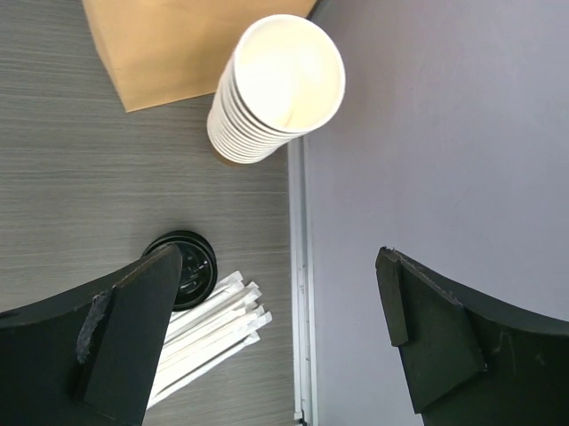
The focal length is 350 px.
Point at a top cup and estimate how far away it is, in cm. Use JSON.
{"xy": [289, 73], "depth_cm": 28.3}
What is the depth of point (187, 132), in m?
0.497
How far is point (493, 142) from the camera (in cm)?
24.1
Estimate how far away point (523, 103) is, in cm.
22.1
